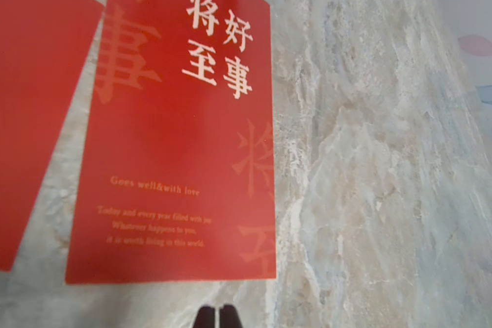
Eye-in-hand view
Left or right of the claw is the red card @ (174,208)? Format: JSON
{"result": "left"}
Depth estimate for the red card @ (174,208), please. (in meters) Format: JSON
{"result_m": 0.129}
